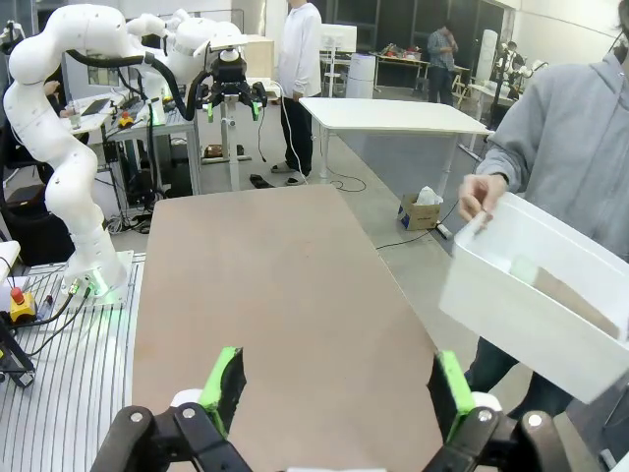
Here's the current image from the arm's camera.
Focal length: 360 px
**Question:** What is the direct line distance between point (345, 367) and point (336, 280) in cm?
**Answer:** ~22.5 centimeters

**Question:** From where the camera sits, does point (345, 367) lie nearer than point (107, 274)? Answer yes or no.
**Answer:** yes

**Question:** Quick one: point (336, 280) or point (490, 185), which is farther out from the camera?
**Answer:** point (336, 280)

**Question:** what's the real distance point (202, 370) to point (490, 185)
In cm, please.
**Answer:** ~62.0 centimeters

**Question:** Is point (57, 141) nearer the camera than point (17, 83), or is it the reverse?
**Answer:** point (17, 83)

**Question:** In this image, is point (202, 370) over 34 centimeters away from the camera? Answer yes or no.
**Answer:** yes

